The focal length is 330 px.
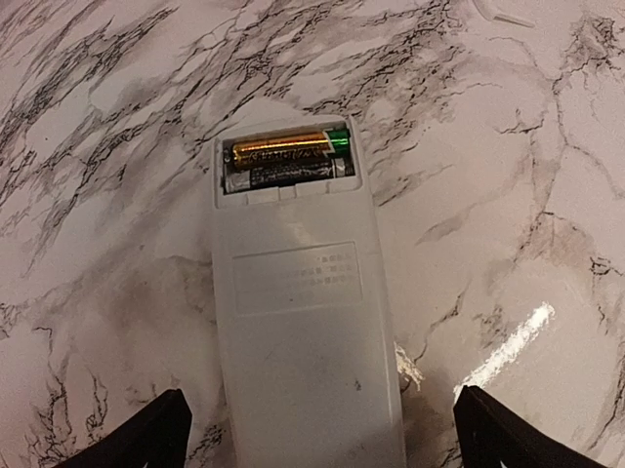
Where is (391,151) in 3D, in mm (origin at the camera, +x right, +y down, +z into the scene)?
(28, -35, 123)

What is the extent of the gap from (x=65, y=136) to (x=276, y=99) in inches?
4.85

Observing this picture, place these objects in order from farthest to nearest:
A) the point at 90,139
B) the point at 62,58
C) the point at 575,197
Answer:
1. the point at 62,58
2. the point at 90,139
3. the point at 575,197

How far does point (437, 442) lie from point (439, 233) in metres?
0.08

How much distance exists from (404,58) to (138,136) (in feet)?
0.42

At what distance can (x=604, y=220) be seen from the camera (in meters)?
0.11

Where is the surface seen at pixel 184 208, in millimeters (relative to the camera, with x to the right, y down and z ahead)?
(-54, -13, 124)

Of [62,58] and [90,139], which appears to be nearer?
[90,139]

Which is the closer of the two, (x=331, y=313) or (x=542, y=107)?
(x=331, y=313)

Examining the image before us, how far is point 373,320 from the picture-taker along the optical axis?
0.09 meters

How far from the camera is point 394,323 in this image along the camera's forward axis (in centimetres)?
10.9

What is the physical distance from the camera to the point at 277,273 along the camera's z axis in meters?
0.10

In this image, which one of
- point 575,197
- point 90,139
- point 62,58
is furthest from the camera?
point 62,58

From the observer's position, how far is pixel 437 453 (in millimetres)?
97

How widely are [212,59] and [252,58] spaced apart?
21 mm

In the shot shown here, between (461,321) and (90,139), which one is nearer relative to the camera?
(461,321)

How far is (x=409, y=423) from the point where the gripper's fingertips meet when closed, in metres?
0.03

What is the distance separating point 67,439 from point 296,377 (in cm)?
12.6

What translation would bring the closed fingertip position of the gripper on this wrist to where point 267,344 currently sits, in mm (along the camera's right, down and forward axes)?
(-16, -23, 0)

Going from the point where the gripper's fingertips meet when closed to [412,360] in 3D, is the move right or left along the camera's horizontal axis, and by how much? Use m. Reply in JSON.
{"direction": "right", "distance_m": 0.031}

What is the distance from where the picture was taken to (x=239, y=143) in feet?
0.37

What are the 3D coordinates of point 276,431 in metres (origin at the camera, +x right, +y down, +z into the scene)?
(-0.013, 0.057, 0.087)

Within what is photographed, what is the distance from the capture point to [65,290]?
12.1cm

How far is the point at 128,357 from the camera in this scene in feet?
0.37

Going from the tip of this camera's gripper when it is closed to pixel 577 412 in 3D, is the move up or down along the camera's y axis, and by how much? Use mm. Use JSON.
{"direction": "down", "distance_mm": 18}

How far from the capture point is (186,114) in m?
0.13

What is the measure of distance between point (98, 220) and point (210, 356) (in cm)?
8.1
